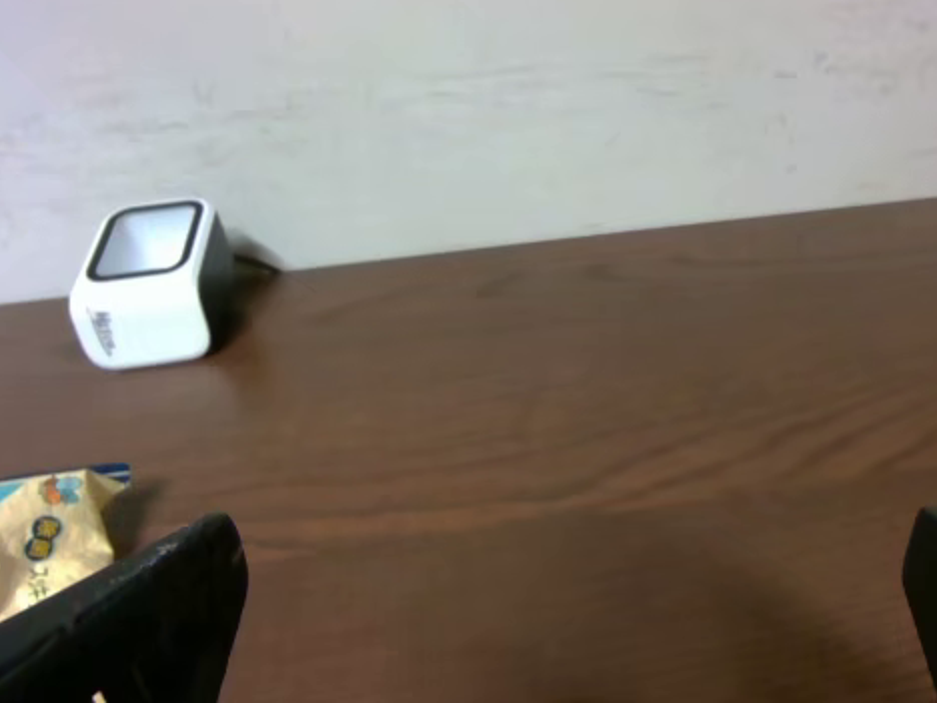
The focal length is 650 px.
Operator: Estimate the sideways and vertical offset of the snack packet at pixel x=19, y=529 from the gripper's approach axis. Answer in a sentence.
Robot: The alignment correction needed for the snack packet at pixel x=19, y=529 in the gripper frame is 0.237 m left and 0.118 m down.
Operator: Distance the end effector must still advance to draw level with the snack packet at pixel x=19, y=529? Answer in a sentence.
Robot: The approach-axis offset between the TCP and the snack packet at pixel x=19, y=529 is 0.144 m.
